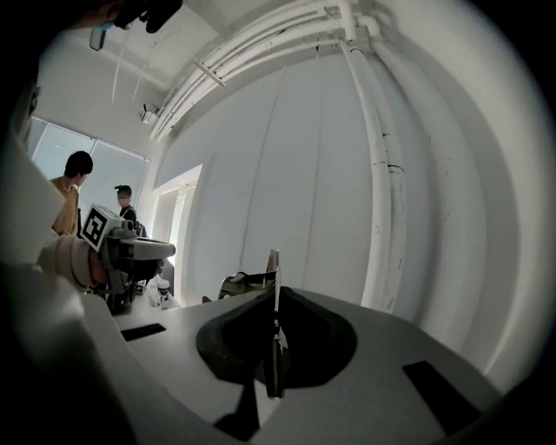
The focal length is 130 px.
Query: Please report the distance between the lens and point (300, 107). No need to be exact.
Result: ~23 inches
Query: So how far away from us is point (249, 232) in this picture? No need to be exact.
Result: ~23 inches
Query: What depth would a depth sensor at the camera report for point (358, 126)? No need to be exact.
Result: ~16 inches
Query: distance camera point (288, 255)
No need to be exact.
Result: ~19 inches
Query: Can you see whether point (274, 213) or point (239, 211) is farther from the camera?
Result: Point (239, 211)
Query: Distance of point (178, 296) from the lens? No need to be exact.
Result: ~32 inches
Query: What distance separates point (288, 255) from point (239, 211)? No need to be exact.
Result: ~13 inches
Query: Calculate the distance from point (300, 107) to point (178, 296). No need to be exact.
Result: ~61 inches
